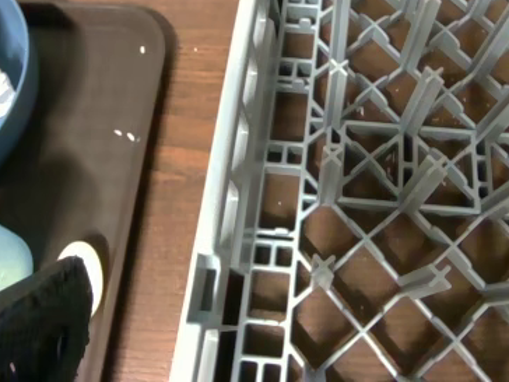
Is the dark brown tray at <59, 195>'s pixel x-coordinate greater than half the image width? no
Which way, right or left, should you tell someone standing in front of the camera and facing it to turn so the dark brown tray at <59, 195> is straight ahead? right
